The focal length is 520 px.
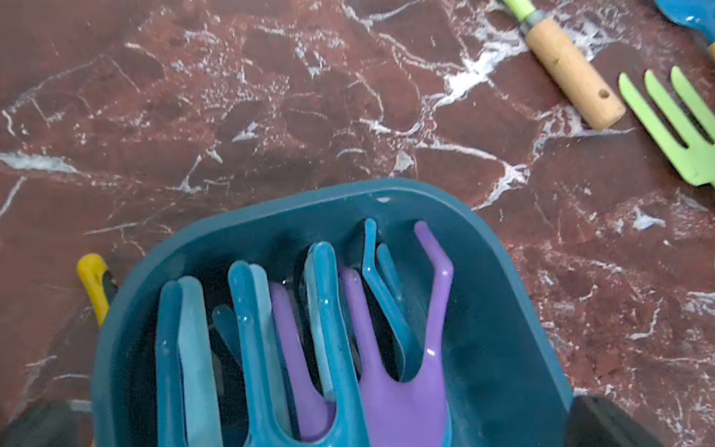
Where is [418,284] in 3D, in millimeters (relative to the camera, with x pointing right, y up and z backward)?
(27, -25, -255)

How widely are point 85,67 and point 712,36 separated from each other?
1.543 ft

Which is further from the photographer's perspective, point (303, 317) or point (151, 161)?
point (151, 161)

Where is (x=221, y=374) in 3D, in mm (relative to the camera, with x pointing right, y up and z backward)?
(-55, -54, -217)

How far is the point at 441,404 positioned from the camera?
0.231m

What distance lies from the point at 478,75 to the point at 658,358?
0.185 meters

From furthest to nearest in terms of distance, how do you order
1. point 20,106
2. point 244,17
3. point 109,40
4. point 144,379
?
point 244,17
point 109,40
point 20,106
point 144,379

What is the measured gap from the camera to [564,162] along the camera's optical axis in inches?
13.81

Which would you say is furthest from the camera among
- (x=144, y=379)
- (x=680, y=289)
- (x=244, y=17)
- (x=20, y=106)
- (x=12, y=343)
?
(x=680, y=289)

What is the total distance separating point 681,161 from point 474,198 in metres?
0.160

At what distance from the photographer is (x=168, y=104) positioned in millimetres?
275

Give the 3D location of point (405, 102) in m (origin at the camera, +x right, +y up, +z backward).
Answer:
(0.030, 0.073, -0.326)

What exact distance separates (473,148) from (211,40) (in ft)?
0.569

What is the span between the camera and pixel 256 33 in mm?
308

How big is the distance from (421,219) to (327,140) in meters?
0.088

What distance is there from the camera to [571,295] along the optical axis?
0.318 m

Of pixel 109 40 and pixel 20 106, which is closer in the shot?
pixel 20 106

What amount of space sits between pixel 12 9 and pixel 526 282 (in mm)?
321

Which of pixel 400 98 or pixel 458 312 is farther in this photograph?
pixel 400 98

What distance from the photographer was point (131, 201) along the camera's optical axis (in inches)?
9.95

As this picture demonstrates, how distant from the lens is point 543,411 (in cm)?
22.6

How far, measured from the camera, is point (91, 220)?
244mm

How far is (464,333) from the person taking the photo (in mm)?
255
